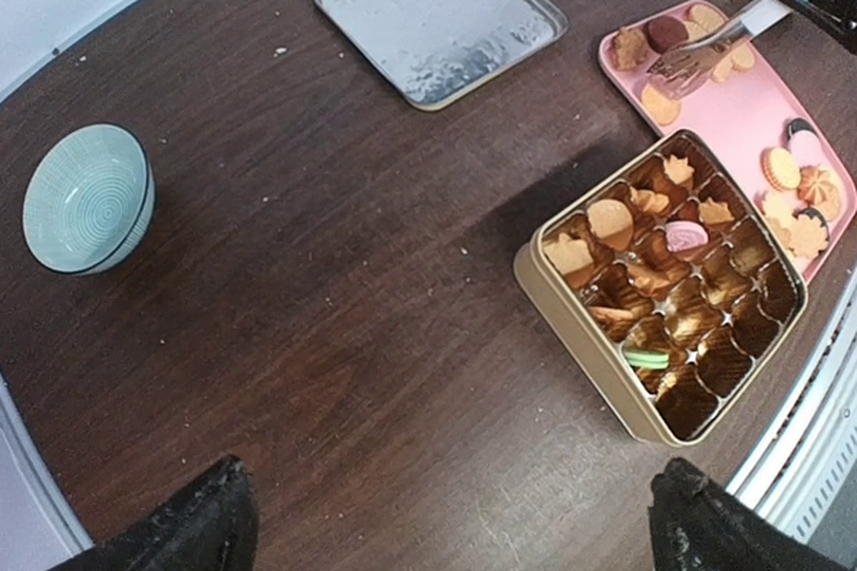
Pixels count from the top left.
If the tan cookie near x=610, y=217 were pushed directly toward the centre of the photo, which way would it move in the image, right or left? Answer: left
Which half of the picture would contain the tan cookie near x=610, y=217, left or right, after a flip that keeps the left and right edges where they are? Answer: right
